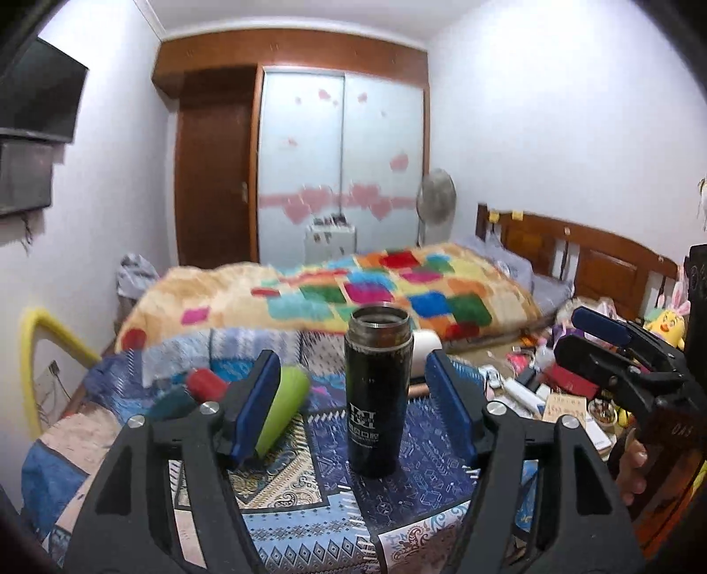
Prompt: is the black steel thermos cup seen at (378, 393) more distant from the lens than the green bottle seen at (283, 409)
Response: no

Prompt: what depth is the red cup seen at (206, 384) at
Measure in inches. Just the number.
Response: 13.5

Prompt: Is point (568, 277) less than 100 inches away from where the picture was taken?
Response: yes

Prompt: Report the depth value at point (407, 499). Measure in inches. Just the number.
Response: 9.1

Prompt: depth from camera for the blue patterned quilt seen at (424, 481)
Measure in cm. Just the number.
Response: 25.3

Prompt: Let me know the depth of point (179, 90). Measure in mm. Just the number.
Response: 1704

